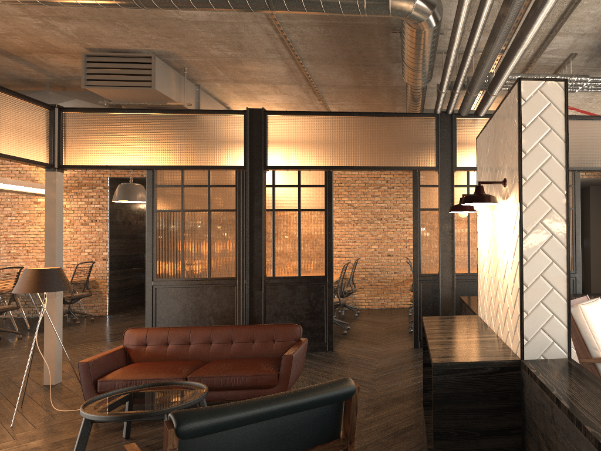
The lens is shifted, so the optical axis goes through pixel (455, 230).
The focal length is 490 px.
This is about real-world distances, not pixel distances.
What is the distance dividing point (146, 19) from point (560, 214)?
361 centimetres

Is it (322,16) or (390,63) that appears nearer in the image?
(322,16)

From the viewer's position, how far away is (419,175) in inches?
246

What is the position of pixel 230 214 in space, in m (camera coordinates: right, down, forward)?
(-2.78, -0.19, 6.02)

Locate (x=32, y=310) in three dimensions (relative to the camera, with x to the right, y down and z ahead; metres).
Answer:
(-7.97, 1.52, 9.20)

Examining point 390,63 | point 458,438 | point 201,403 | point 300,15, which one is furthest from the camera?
point 390,63

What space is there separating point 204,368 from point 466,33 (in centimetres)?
346

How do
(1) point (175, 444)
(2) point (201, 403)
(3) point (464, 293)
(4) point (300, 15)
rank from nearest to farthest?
(1) point (175, 444) → (2) point (201, 403) → (4) point (300, 15) → (3) point (464, 293)

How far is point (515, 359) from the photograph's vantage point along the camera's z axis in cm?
223

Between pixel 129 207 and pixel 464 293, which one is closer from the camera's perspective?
pixel 464 293

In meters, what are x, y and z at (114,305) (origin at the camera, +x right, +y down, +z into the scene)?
(-6.64, 1.45, 9.52)

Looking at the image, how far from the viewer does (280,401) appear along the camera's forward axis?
1.85m

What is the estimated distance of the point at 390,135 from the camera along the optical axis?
5.19 m

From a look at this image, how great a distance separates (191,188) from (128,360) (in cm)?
245

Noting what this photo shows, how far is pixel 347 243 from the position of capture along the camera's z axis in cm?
982

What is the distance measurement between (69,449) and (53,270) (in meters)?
1.51

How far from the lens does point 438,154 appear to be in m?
5.21

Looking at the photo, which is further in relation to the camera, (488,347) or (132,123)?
(132,123)

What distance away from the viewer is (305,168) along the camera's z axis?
507 centimetres

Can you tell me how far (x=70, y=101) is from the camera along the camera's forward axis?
5.27 m

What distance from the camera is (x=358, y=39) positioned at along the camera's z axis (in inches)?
165

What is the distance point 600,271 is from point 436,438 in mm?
10464

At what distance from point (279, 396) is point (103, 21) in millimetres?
3613
